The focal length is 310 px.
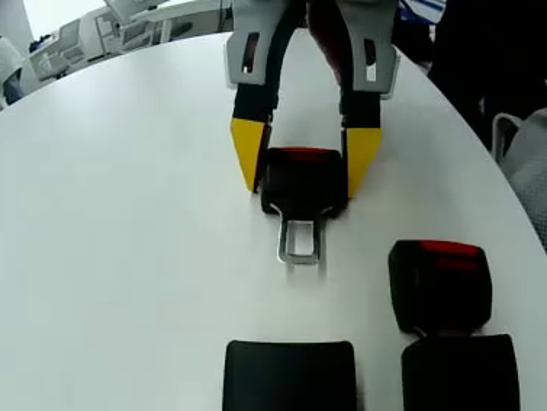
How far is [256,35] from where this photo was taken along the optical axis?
17.4 centimetres

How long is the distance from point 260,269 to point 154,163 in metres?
0.138

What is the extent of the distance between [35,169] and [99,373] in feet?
0.856

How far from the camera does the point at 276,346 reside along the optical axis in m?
0.106

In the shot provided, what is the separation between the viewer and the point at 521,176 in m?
0.221

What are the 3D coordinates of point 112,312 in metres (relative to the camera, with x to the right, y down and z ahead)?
(-0.093, 0.056, 0.151)

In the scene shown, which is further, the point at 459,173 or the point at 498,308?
the point at 459,173

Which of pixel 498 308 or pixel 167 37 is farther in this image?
pixel 167 37

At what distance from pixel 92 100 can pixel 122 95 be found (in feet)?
0.187

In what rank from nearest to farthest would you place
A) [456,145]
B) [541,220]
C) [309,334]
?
[309,334] → [541,220] → [456,145]

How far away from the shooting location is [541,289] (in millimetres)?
146

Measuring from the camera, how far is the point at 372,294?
153mm

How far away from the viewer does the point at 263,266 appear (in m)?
0.168

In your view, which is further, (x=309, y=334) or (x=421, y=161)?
(x=421, y=161)

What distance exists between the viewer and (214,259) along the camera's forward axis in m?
0.172

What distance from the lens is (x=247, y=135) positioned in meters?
0.192

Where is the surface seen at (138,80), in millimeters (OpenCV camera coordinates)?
(-190, -189, 390)

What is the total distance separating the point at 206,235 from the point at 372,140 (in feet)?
0.383

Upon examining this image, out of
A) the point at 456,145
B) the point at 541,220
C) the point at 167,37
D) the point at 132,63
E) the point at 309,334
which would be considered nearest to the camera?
the point at 309,334

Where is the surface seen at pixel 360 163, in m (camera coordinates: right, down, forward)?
(0.054, -0.028, 0.189)

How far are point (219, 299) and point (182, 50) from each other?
1.539 ft

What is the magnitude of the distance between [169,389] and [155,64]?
46.1 centimetres

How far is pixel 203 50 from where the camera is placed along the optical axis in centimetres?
45.2
